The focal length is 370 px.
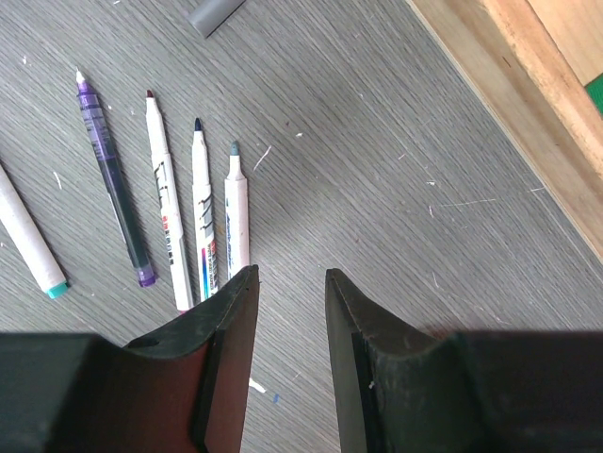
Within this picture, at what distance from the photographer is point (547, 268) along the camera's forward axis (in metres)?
0.254

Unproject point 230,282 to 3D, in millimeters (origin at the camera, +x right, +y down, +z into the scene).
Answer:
(-22, 17, 124)

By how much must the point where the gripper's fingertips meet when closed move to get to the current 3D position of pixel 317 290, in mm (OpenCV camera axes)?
(16, 21, 91)

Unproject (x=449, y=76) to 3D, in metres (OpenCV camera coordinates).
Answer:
(0.089, -0.089, 0.212)

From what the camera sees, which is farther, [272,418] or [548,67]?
[272,418]

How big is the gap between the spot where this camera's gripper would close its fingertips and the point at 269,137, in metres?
0.095

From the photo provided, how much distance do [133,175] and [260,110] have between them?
8.0 cm

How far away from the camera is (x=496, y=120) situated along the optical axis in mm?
221

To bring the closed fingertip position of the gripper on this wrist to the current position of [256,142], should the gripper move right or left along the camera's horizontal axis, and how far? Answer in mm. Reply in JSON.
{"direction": "left", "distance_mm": 20}

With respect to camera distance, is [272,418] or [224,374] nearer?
[224,374]

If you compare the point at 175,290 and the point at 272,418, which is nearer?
the point at 175,290

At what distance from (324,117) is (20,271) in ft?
0.656

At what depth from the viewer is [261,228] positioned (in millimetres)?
225

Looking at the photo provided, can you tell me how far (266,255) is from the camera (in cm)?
23.0

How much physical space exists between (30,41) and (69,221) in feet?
0.309

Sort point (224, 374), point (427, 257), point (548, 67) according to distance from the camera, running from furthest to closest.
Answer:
1. point (427, 257)
2. point (548, 67)
3. point (224, 374)

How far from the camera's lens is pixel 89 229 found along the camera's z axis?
0.214 meters

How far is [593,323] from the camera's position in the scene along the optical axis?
10.68 inches

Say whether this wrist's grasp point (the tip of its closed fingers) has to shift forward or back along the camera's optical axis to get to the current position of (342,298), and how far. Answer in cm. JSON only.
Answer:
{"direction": "back", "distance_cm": 4.4}

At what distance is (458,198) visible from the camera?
233mm

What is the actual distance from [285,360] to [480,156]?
183 mm

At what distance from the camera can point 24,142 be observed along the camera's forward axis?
0.198 metres

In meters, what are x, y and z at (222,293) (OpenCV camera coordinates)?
(-0.022, 0.019, 0.111)

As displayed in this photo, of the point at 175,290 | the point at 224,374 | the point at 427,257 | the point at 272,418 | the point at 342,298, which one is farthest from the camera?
the point at 272,418

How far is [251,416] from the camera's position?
26.2cm

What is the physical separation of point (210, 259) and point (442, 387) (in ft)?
0.625

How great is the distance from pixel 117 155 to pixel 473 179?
0.213 meters
